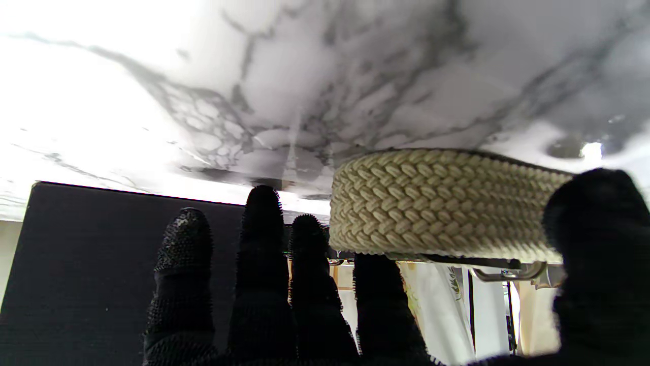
**How far is the roll at column 446, row 203 from me, looking through this camera? Use cm. Digits only.**
7.5

**In this picture, how far from the camera is the point at column 111, row 222? Use cm. Digits only.**
15.9

**Estimate the true distance between the point at column 79, row 192 and the roll at column 446, row 203. Use cm. Digits only.**
18.8

**Which of the point at column 417, row 97 and the point at column 79, row 192 is at the greater distance from the camera?**
point at column 79, row 192

**please estimate depth for the point at column 166, row 193
Use cm. Digits only.**
16.9

